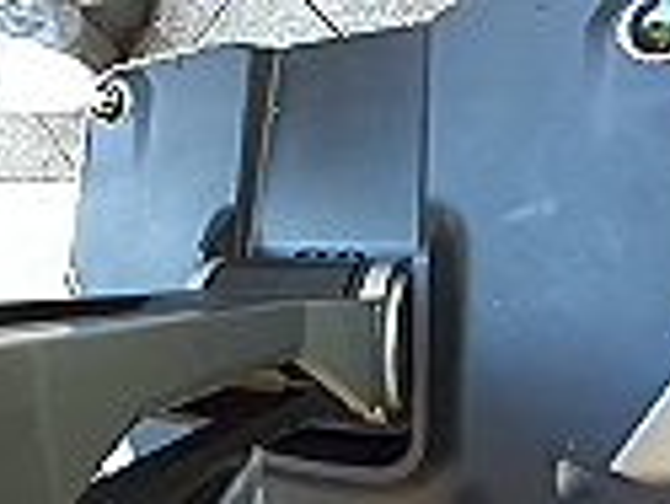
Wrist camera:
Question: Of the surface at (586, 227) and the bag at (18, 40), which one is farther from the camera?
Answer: It's the bag at (18, 40).

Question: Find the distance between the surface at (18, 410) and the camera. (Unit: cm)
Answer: Somewhere near 12.3 cm.

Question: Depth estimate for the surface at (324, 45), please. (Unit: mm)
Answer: Maybe 520 mm.

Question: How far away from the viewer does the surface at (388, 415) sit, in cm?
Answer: 34.8 cm, roughly.

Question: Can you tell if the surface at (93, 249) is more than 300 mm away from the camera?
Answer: yep

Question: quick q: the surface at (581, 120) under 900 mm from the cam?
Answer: yep

